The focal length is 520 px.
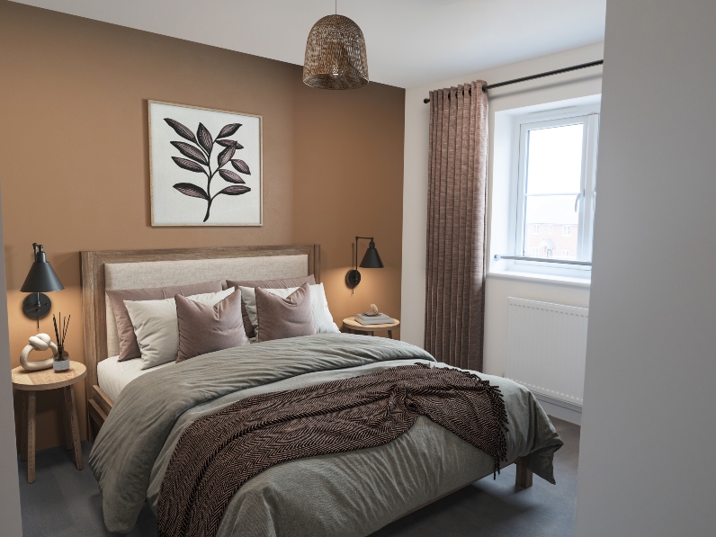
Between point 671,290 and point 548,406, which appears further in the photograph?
point 548,406

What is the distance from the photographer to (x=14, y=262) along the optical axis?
2994 mm

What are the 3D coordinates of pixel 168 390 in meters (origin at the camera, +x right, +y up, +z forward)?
(-0.87, -0.56, 2.39)

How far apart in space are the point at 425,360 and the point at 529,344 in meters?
1.08

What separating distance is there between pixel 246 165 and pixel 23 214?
1502 millimetres

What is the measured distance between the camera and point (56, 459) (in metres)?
3.07

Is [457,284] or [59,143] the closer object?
[59,143]

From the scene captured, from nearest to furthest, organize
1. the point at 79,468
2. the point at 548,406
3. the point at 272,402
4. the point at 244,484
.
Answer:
the point at 244,484 → the point at 272,402 → the point at 79,468 → the point at 548,406

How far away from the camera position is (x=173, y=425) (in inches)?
88.7

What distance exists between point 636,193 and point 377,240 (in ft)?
13.2

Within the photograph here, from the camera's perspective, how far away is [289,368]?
2695 millimetres

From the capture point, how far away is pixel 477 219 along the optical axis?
3944mm

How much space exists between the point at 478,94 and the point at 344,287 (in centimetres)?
193

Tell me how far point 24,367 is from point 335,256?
7.95ft

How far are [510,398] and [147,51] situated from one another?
3108mm

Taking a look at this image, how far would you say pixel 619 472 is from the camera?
80cm

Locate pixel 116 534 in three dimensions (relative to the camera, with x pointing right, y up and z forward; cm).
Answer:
(-108, -119, 232)

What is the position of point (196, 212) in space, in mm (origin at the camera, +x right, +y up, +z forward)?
(-1154, 399, 3723)

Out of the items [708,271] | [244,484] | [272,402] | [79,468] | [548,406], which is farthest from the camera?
[548,406]

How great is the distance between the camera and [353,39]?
7.51 feet

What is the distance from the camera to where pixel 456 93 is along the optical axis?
4060 millimetres

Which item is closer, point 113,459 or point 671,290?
point 671,290

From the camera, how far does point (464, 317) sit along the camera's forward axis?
4113 millimetres
